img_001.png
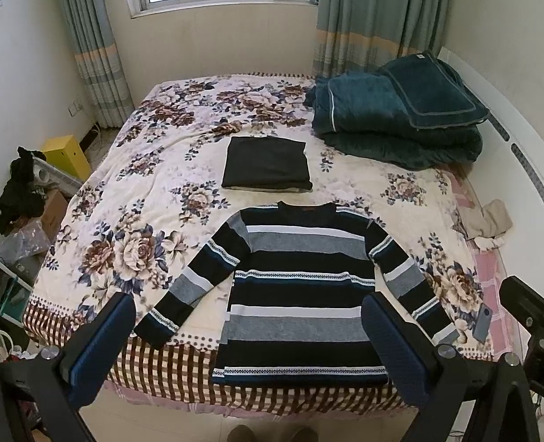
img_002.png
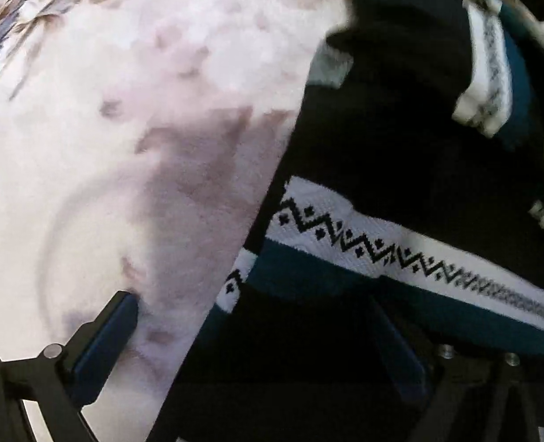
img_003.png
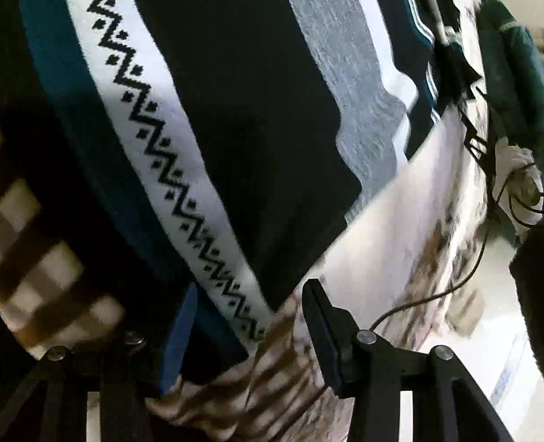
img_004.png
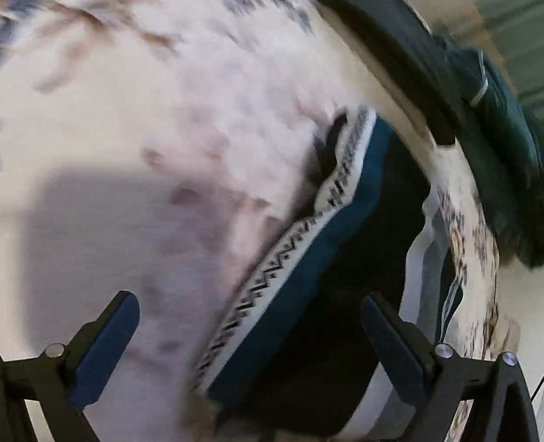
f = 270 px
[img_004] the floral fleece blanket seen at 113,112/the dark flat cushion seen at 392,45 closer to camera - The floral fleece blanket.
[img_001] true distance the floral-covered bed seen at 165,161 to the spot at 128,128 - 15.7 in.
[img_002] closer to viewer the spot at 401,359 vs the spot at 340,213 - The spot at 401,359.
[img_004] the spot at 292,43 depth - 7.3 in.
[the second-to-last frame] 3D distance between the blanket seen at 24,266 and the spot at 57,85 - 2.4 in.
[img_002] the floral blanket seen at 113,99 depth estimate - 3.8 in.
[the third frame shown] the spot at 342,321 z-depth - 3.4 in.
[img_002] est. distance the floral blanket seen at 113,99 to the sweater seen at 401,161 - 4.9 in.
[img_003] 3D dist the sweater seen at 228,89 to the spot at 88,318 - 4.0 in.
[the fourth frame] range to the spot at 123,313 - 3.1 in.
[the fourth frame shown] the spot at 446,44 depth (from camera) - 23.5 in.
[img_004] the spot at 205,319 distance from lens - 4.3 in.
